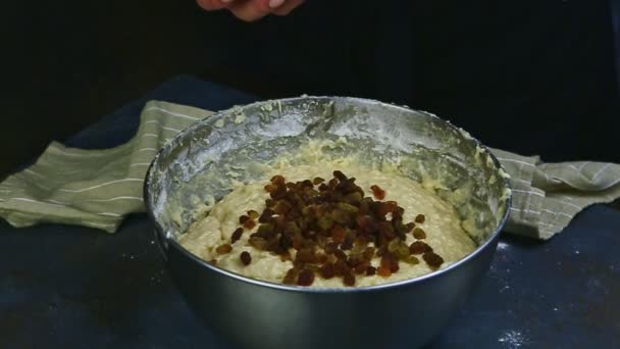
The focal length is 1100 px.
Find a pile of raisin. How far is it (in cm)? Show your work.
Location: (332, 230)
Edge pixels: (239, 219), (443, 260)
Apparent span = √((443 - 239)² + (260 - 219)²) = 208 px
Real span ≈ 16.5 cm
Distance = focal length × real span / apparent span = 1100 × 16.5 / 208 = 87.3 cm
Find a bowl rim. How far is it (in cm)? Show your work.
Location: (323, 291)
Edge pixels: (146, 211), (507, 211)
Apparent span = 507 - 146 = 361 px
Real span ≈ 26.0 cm
Distance = focal length × real span / apparent span = 1100 × 26.0 / 361 = 79.2 cm
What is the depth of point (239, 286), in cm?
74.6
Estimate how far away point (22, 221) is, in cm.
101.5
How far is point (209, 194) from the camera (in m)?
1.00
